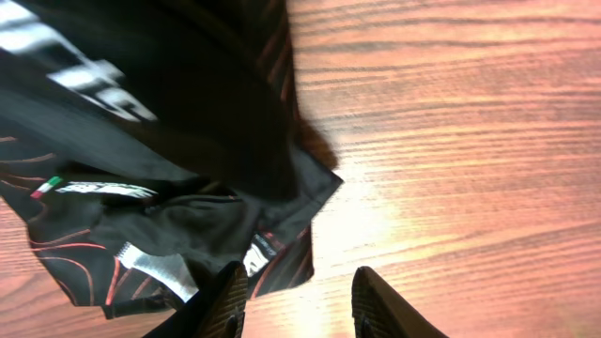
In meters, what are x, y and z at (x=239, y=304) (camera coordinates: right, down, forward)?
(-0.018, 0.040, 0.090)

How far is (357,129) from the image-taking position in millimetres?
160

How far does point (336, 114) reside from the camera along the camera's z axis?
0.509 ft

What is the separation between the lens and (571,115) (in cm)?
15.8

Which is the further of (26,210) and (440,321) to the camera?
(440,321)

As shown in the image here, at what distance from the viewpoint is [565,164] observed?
17.4cm

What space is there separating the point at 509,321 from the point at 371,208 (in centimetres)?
17.7

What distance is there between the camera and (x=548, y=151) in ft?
0.556

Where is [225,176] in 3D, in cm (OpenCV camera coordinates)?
(-3.3, 0.3, 13.5)

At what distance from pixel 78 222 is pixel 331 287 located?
0.164 meters

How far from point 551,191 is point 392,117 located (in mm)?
115

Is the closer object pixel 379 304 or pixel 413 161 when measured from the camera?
pixel 379 304

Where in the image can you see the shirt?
[161,161]

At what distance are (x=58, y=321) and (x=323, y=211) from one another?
23.0cm

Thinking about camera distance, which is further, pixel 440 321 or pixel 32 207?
pixel 440 321

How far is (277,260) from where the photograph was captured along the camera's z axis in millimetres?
196

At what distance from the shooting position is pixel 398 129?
0.160 metres

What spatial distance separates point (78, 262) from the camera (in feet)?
0.558
